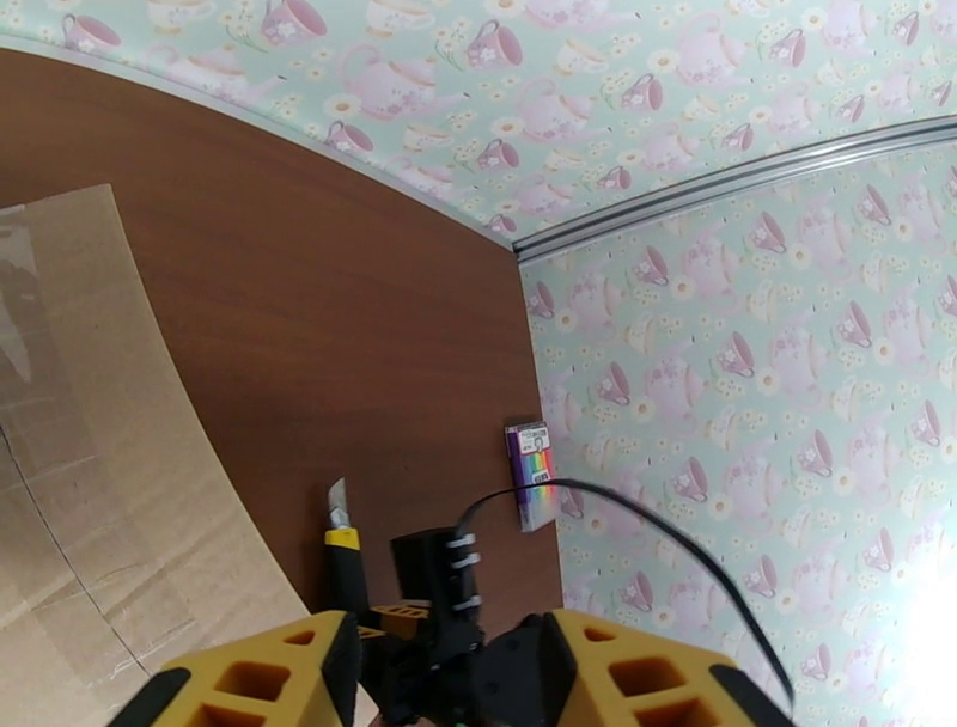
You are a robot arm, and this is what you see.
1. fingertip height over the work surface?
26.6 cm
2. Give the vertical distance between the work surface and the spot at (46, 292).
16.8 cm
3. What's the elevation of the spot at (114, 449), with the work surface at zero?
16.7 cm
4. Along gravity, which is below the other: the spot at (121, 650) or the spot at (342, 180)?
The spot at (342, 180)
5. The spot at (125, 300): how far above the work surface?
16.7 cm
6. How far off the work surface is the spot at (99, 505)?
16.7 cm
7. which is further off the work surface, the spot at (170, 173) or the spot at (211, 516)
The spot at (211, 516)
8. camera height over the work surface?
32.6 cm
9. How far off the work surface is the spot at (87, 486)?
16.7 cm
